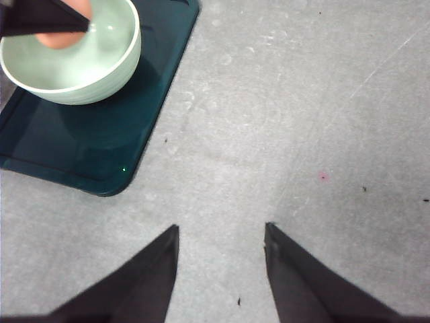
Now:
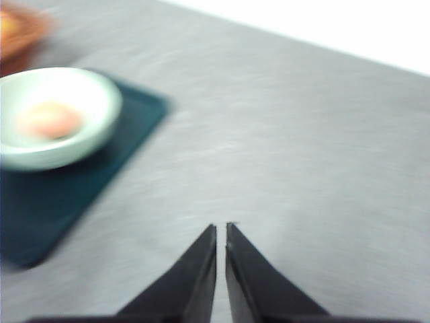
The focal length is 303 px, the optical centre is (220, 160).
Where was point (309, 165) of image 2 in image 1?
[376, 38]
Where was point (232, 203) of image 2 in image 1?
[292, 101]
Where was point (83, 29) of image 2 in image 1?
out of view
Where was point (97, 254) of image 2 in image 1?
[170, 171]
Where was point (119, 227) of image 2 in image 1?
[184, 144]
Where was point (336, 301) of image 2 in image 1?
[413, 185]
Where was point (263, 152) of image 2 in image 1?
[320, 33]
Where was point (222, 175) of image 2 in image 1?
[276, 70]
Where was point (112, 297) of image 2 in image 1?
[194, 207]
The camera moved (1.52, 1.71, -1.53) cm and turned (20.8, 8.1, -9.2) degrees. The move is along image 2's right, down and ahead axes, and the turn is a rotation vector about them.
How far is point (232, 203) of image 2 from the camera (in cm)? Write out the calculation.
Same point in image 1: (292, 101)
Lens distortion: small
With the camera's turn undone = (292, 101) rotated by (-20.8, -8.1, 9.2) degrees = (247, 221)
Shift in y = 221 - 203 = 18 px
Pixels from centre = 221 - 160 = 61 px
Depth = (focal length * move down - pixels from centre * move ahead) / shift = (303 * 1.71 - 61 * (-1.53)) / 18 = (518.13 - (-93.33)) / 18 = 611.46 / 18 = 34.0 cm
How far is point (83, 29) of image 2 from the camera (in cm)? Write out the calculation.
Same point in image 1: out of view, so can't triangulate
Depth by eye ≈ 55.6 cm
